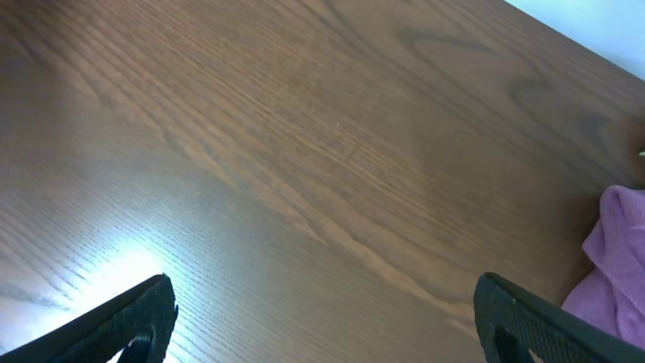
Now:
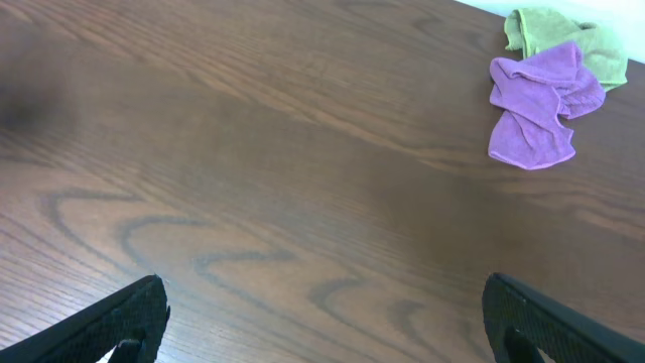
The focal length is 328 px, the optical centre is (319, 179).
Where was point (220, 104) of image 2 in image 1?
[200, 190]
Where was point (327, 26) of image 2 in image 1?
[373, 76]
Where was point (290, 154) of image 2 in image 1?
[279, 283]
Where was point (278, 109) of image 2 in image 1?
[276, 210]
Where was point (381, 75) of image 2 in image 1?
[433, 173]
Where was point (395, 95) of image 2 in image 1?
[445, 210]
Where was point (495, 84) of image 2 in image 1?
[600, 225]
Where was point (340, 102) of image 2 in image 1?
[363, 211]
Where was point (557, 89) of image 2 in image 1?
out of view
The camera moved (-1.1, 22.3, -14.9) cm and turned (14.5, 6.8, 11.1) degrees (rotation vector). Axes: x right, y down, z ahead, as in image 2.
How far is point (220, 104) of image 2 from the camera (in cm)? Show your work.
In image 1: (200, 190)
Lens distortion: small
With the camera's turn undone = (200, 190) rotated by (-14.5, -6.8, -11.1) degrees = (159, 308)
Parallax in y = 308 - 104 = 204 px
Pixels from centre = 308 - 179 = 129 px
Depth = (focal length * move down - pixels from centre * move ahead) / parallax = (328 * 22.3 - 129 * (-14.9)) / 204 = (7314.4 - (-1922.1)) / 204 = 9236.5 / 204 = 45.3 cm
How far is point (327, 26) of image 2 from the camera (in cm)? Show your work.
In image 1: (373, 76)
Lens distortion: small
With the camera's turn undone = (373, 76) rotated by (-14.5, -6.8, -11.1) degrees = (320, 158)
Parallax in y = 158 - 26 = 132 px
Pixels from centre = 158 - 179 = -21 px
Depth = (focal length * move down - pixels from centre * move ahead) / parallax = (328 * 22.3 - (-21) * (-14.9)) / 132 = (7314.4 - 312.9) / 132 = 7001.5 / 132 = 53.0 cm
